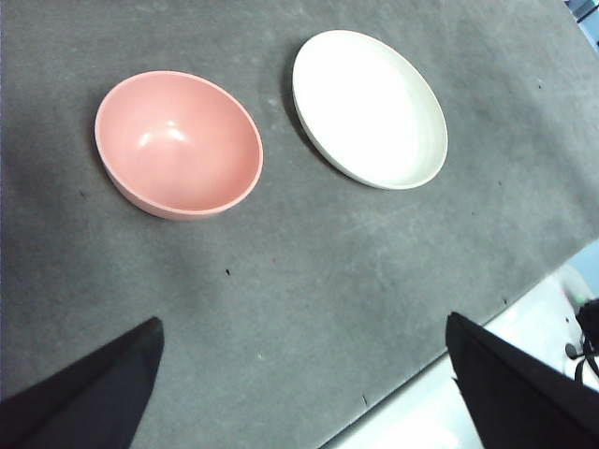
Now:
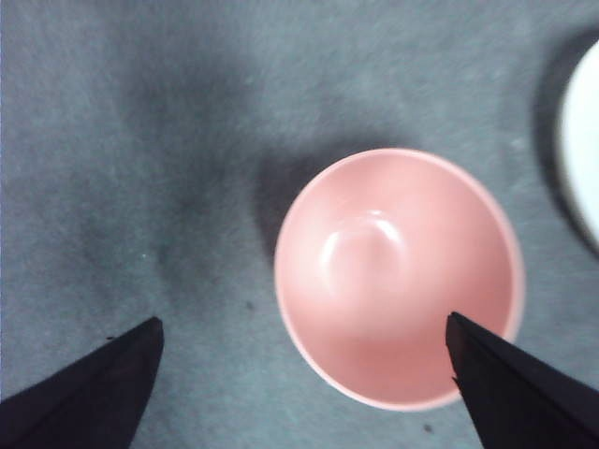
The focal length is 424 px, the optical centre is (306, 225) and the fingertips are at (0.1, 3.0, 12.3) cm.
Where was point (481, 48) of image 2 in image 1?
[242, 45]
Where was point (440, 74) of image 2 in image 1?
[216, 57]
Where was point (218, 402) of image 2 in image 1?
[60, 259]
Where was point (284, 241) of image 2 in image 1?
[101, 123]
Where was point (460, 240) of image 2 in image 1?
[231, 141]
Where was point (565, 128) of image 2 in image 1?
[293, 86]
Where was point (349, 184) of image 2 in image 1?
[150, 96]
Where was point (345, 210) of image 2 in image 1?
[149, 117]
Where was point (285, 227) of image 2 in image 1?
[100, 114]
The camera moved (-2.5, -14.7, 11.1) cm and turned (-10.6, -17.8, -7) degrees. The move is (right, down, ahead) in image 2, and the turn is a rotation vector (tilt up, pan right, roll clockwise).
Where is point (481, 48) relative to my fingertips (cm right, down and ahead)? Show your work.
In image 1: (242, 45)
Lens distortion: small
With the camera's turn undone = (242, 45) rotated by (10.6, 17.8, 7) degrees = (406, -58)
Disparity in y = -58 - 48 = -106 px
Pixels from centre = -58 - 225 = -283 px
Depth = (focal length · move down - pixels from centre · move ahead) / disparity = (424 · (-14.7) - (-283) · 11.1) / (-106) = (-6232.8 - (-3141.3)) / (-106) = -3091.5 / (-106) = 29.2 cm
Right of the camera = (x - centre x) · depth / focal length = (481 - 306) · 29.2 / 424 = 12.1 cm
Down from the camera = (y - centre y) · depth / focal length = (48 - 225) · 29.2 / 424 = -12.2 cm
Offset = (right, down, depth) - fingertips = (12.1, -12.2, 29.2) - (0.1, 3.0, 12.3) = (12.0, -15.2, 16.9) cm
Is that point where the fingertips would close? no
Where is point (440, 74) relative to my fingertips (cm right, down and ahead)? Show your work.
In image 1: (216, 57)
Lens distortion: small
With the camera's turn undone = (216, 57) rotated by (10.6, 17.8, 7) degrees = (375, -43)
Disparity in y = -43 - 74 = -117 px
Pixels from centre = -43 - 225 = -268 px
Depth = (focal length · move down - pixels from centre · move ahead) / disparity = (424 · (-14.7) - (-268) · 11.1) / (-117) = (-6232.8 - (-2974.8)) / (-117) = -3258 / (-117) = 27.8 cm
Right of the camera = (x - centre x) · depth / focal length = (440 - 306) · 27.8 / 424 = 8.8 cm
Down from the camera = (y - centre y) · depth / focal length = (74 - 225) · 27.8 / 424 = -9.9 cm
Offset = (right, down, depth) - fingertips = (8.8, -9.9, 27.8) - (0.1, 3.0, 12.3) = (8.7, -12.9, 15.5) cm
Is that point where the fingertips would close? no
